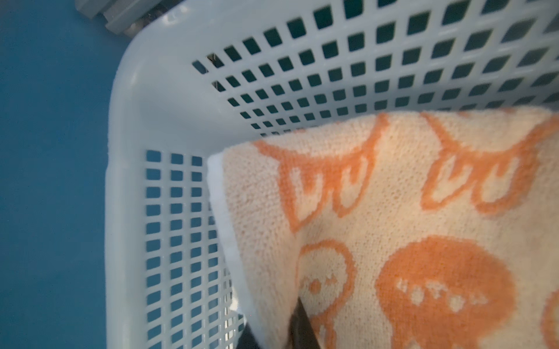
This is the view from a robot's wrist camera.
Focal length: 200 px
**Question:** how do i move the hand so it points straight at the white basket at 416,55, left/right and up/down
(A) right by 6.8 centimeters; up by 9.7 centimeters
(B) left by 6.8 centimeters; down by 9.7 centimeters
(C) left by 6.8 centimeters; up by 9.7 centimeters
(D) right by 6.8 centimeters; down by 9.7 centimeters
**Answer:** (A) right by 6.8 centimeters; up by 9.7 centimeters

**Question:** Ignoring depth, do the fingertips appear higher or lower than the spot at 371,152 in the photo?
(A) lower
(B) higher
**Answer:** (A) lower

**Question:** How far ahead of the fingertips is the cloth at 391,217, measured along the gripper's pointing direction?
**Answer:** 0.9 centimeters

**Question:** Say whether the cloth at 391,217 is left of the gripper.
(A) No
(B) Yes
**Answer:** (A) No

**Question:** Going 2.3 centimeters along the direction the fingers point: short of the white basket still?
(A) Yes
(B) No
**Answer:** (A) Yes

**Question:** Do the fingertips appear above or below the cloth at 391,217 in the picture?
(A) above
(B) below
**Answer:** (B) below

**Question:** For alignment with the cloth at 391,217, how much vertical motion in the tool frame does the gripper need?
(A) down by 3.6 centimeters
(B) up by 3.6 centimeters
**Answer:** (B) up by 3.6 centimeters

